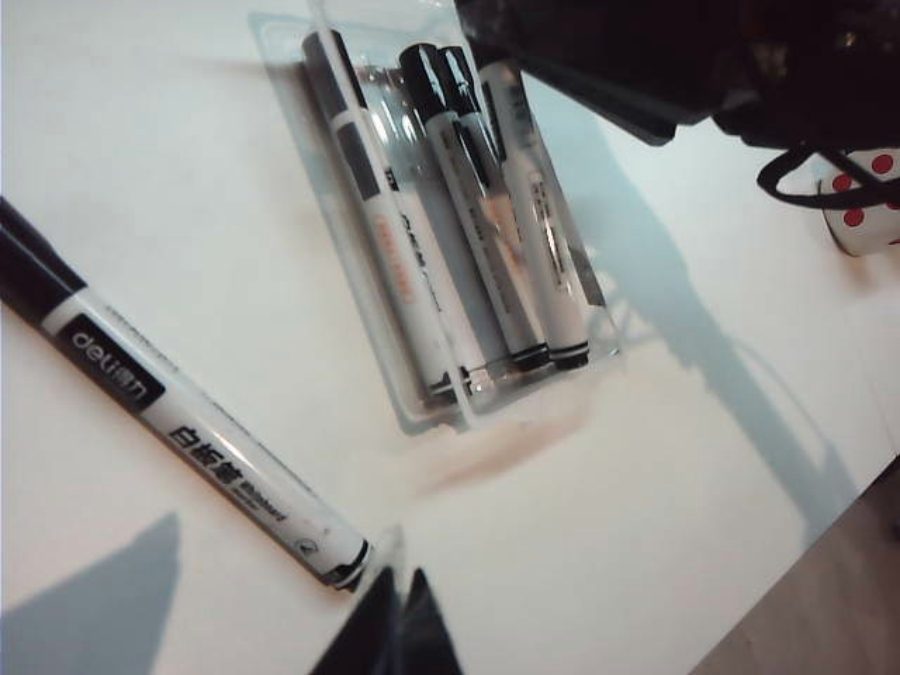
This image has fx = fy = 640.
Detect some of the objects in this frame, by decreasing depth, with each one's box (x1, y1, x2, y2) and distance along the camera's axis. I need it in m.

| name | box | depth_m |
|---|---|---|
| white cube with red dots | [820, 149, 900, 256] | 0.565 |
| whiteboard marker | [399, 44, 547, 370] | 0.259 |
| whiteboard marker | [453, 48, 589, 370] | 0.241 |
| clear plastic box | [250, 0, 619, 433] | 0.237 |
| whiteboard marker | [302, 31, 453, 397] | 0.228 |
| whiteboard marker | [0, 198, 371, 589] | 0.156 |

